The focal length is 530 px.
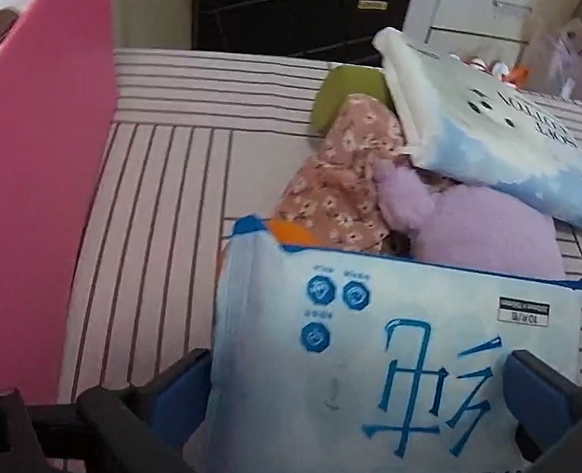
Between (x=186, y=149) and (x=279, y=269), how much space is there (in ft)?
0.439

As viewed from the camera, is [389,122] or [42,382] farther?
[389,122]

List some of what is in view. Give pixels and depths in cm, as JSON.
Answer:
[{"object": "floral cloth", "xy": [347, 180], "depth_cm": 20.0}, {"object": "wipes pack", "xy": [396, 370], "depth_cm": 14.1}]

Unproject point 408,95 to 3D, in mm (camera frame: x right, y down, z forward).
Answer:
(50, -61, 217)

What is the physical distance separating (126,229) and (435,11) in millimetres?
1008

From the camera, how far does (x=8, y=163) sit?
12.8 centimetres

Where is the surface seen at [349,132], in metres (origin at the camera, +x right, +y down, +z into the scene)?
(0.022, -0.041, 0.202)

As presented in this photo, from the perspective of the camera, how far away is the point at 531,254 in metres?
0.197

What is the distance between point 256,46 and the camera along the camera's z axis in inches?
32.02

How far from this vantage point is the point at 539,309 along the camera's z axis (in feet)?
0.505

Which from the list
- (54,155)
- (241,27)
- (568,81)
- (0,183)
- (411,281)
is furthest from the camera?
(568,81)

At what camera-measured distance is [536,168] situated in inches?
8.61

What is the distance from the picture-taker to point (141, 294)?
20.3 cm

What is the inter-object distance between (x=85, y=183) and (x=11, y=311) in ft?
0.314

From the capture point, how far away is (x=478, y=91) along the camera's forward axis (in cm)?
24.9

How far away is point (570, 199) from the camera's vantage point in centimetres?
22.6

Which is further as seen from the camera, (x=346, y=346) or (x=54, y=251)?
(x=54, y=251)
